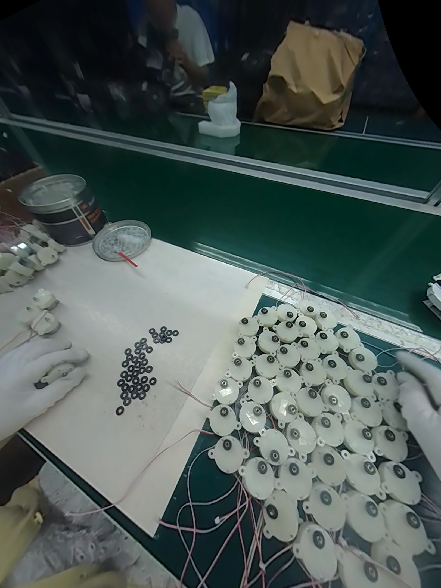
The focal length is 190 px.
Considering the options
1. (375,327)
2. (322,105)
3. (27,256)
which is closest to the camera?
(375,327)

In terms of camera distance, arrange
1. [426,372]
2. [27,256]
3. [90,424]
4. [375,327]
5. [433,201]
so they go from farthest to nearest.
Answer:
[433,201]
[27,256]
[375,327]
[90,424]
[426,372]

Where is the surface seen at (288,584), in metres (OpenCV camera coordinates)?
(0.063, 0.271, 0.182)

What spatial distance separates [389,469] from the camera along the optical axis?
20.7 cm

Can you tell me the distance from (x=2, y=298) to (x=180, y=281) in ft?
1.114

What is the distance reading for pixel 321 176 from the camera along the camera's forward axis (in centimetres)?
65.4

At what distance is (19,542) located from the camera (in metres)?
0.185

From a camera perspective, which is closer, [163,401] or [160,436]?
[160,436]

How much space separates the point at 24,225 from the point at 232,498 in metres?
0.619

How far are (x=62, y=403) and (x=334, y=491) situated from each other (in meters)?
0.344

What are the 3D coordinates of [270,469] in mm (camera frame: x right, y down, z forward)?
(54, 190, 211)

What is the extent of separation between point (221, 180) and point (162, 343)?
806mm

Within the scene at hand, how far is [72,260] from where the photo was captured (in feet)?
1.410

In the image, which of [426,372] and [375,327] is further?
[375,327]

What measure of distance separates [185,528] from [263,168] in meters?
0.856

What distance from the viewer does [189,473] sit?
227 mm

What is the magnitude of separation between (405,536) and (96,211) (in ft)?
2.150

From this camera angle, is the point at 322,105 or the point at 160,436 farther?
the point at 322,105

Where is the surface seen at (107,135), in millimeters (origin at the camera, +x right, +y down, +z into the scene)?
(-484, -681, 836)

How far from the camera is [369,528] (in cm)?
18.5

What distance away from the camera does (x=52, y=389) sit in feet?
0.850

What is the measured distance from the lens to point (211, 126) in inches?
33.63

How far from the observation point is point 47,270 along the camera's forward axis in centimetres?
40.6
